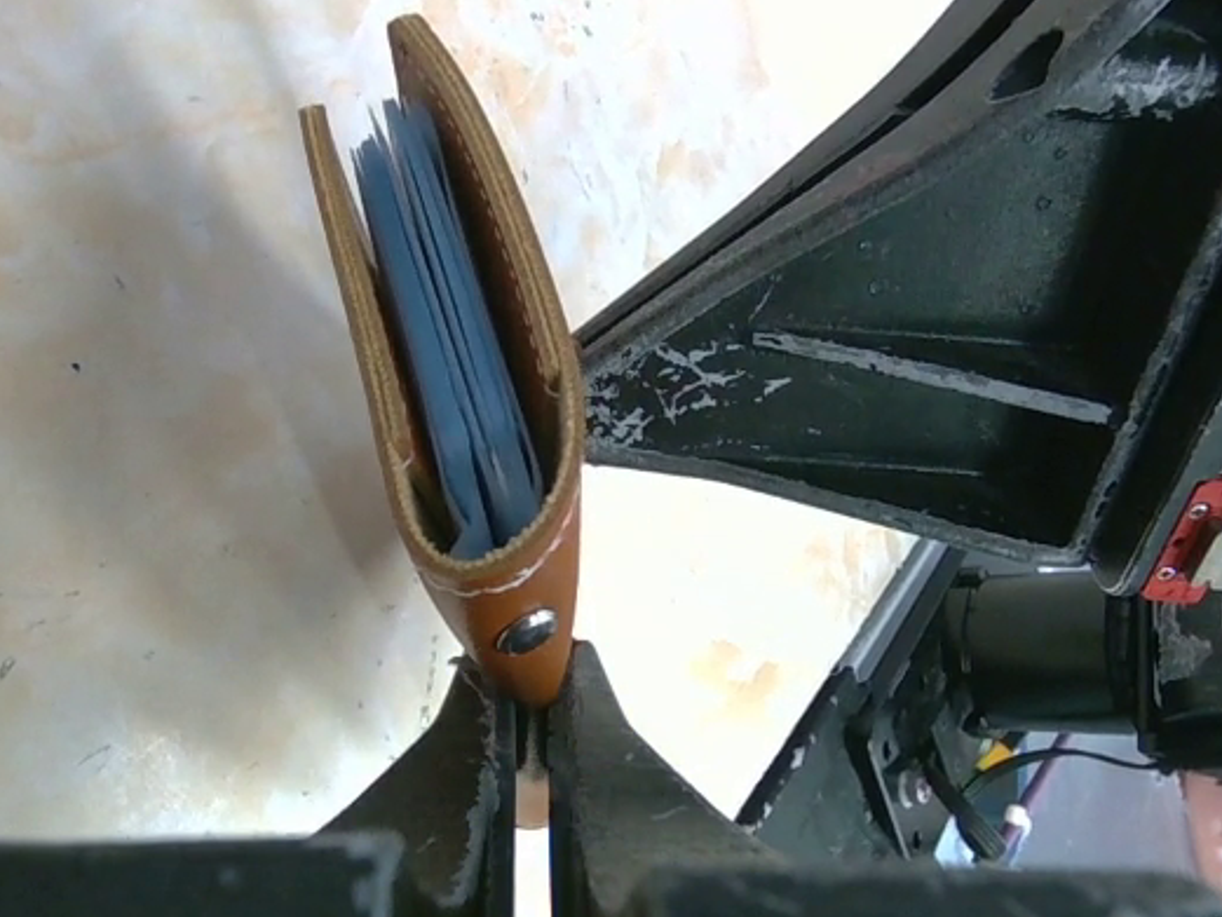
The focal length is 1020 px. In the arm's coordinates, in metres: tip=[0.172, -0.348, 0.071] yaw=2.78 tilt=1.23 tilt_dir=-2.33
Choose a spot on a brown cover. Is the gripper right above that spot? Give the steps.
Brown cover: pixel (489, 589)
Where the gripper would land: (302, 672)
Offset right in the picture ≈ -0.045 m, ignoring height (the point only appears right of the landing spot because of the viewpoint)
Offset up in the picture ≈ 0.003 m
Picture right, in the arm's axes = (cos(yaw), sin(yaw)) = (cos(2.78), sin(2.78)) = (-0.935, 0.354)
Picture up, in the arm's axes = (-sin(yaw), cos(yaw)) = (-0.354, -0.935)
Move = offset right × picture right + offset up × picture up = -0.045 × (-0.935, 0.354) + 0.003 × (-0.354, -0.935) = (0.041, -0.019) m
Goal = tip + move = (0.172, -0.348) + (0.041, -0.019) = (0.213, -0.367) m
Distance to move = √(0.041² + (-0.019)²) = 0.045 m
Lined up (within 0.02 m)? 0.045 ≥ 0.02, so no
